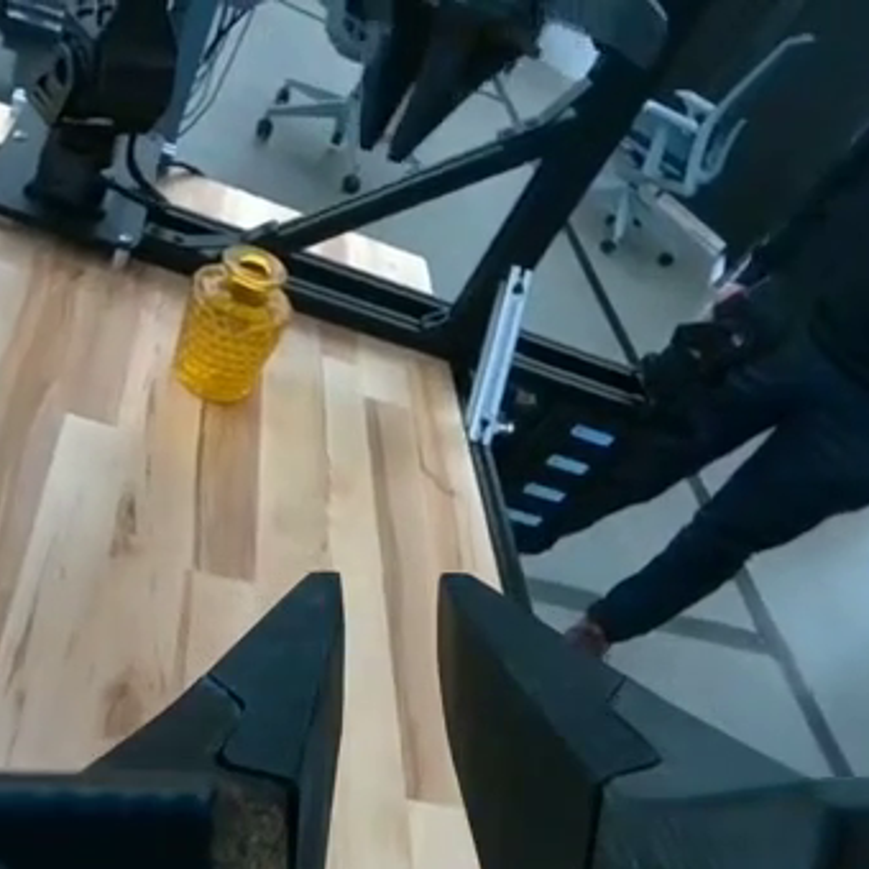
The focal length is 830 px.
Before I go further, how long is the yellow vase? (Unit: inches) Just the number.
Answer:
4.3
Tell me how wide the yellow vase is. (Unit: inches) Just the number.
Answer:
2.6
